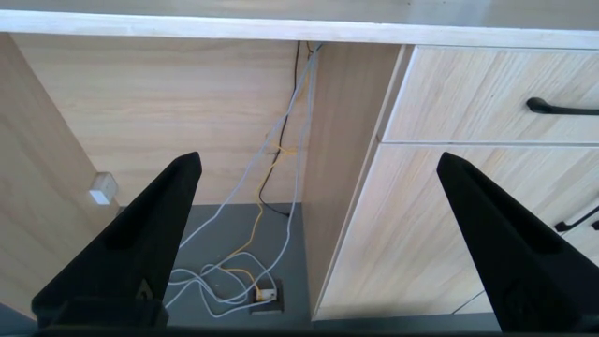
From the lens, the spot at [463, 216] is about 112 mm away.
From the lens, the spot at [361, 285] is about 763 mm away.
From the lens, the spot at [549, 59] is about 320 mm away.
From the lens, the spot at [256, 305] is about 1066 mm away.
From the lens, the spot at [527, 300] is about 80 mm away.
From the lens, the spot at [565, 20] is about 304 mm away.
